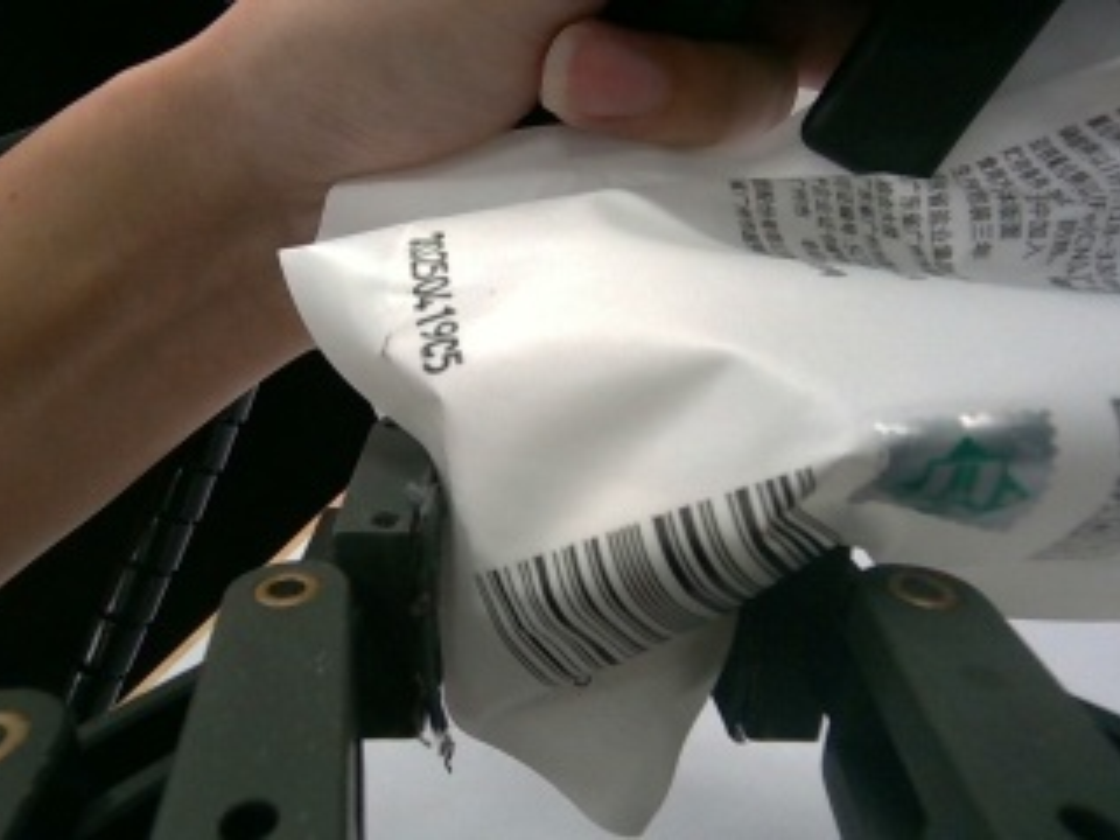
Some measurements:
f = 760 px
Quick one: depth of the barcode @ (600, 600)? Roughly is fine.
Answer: Approximately 0.08 m.
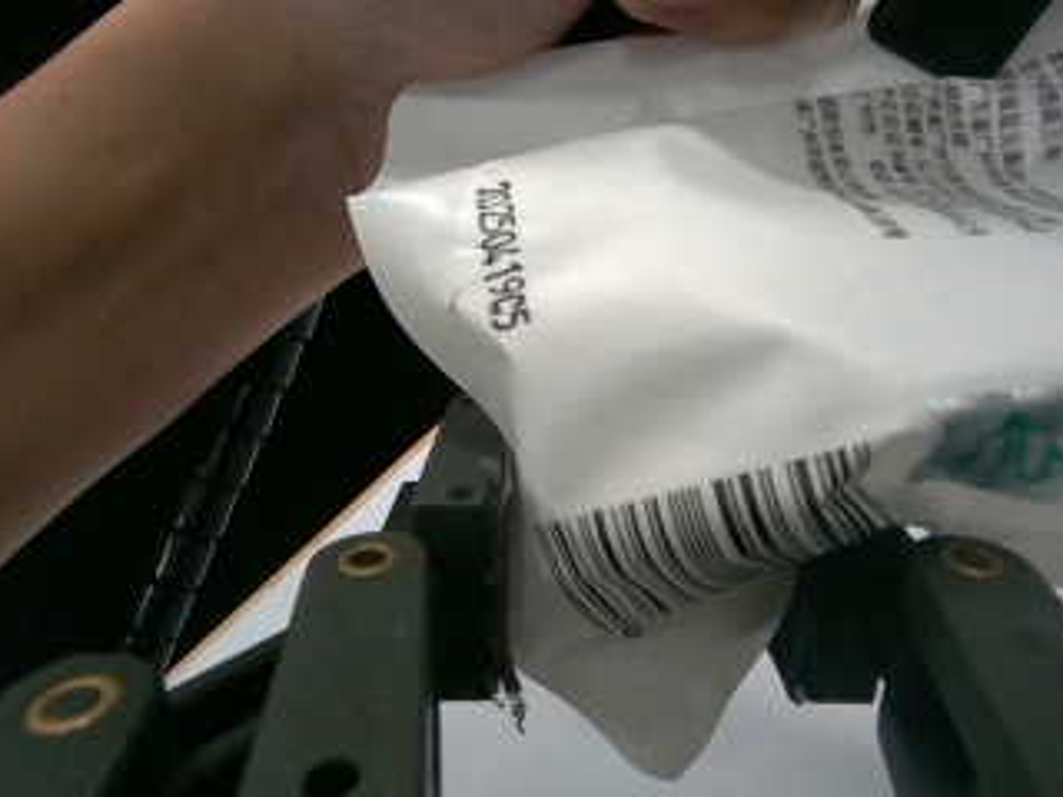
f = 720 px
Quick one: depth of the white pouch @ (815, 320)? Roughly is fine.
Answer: Approximately 0.07 m.
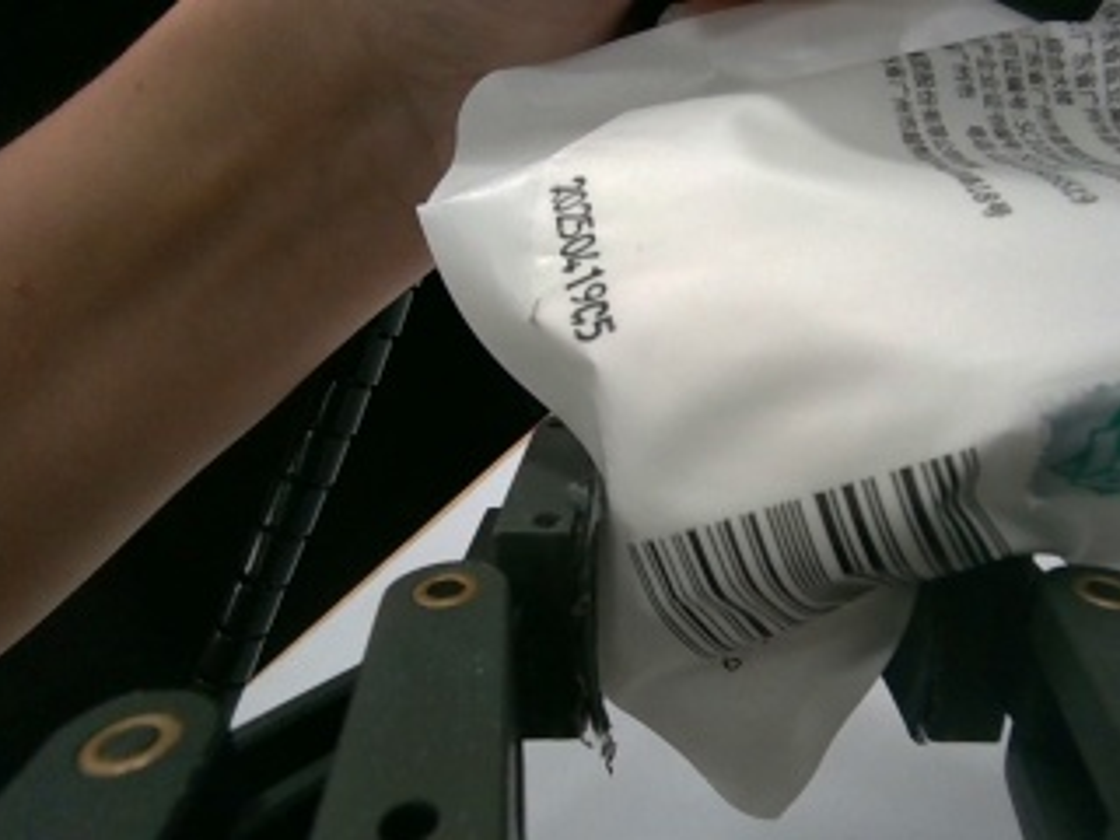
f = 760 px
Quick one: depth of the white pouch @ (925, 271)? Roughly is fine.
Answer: Approximately 0.07 m.
